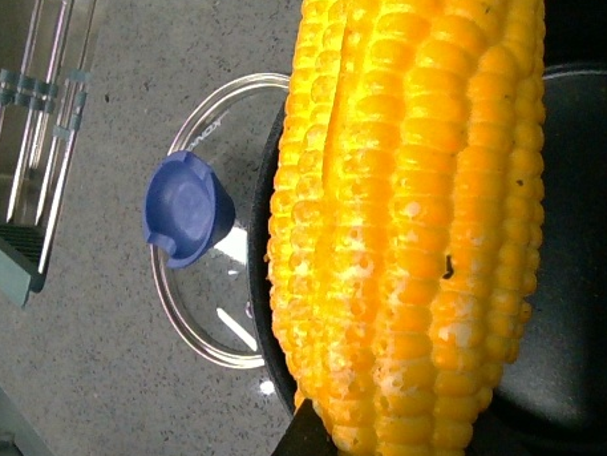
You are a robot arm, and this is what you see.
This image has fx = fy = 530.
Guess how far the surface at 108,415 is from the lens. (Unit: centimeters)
40 centimeters

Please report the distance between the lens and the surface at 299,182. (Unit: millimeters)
88 millimeters

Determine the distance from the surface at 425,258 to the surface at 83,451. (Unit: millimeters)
436 millimeters

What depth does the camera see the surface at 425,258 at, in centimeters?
7 centimeters

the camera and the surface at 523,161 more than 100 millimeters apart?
No

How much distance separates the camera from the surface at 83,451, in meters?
0.42 meters

